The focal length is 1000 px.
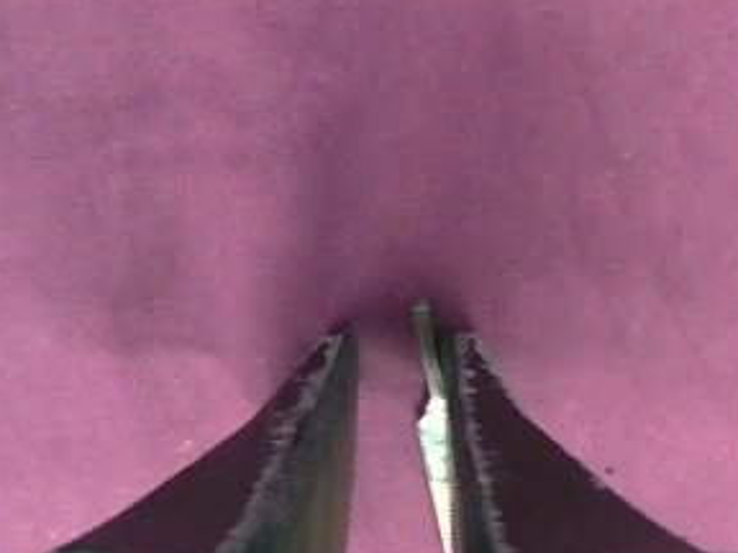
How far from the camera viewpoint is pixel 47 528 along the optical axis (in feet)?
0.58

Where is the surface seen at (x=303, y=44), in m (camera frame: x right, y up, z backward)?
(-0.008, 0.028, -0.122)

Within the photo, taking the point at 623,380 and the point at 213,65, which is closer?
the point at 213,65

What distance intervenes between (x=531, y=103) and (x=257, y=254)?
44mm

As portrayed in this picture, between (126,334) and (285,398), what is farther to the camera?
(126,334)

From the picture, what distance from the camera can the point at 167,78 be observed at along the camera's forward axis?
4.94 inches

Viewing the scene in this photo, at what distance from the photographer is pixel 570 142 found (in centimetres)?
12.7

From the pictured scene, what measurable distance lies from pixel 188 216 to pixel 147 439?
0.143ft

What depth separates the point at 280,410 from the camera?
11.4cm

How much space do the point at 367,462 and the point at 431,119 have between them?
6.3cm

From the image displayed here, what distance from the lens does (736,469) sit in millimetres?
161

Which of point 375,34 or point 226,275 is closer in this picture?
point 375,34

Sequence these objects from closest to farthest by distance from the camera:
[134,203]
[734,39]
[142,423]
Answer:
[734,39], [134,203], [142,423]

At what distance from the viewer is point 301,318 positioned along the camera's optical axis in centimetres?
14.7

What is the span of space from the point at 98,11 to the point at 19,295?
4.7 centimetres

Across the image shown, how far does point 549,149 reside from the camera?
12.8 cm

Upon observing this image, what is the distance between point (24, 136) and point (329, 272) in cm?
4.4

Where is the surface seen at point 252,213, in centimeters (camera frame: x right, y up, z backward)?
(-1.6, 0.9, -13.7)

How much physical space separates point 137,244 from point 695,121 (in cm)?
7.7

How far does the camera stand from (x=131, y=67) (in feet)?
0.41

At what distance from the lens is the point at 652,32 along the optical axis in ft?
0.39

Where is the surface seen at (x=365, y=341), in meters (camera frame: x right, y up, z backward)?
(0.000, -0.009, -0.149)

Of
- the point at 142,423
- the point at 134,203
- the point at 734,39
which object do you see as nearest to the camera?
the point at 734,39
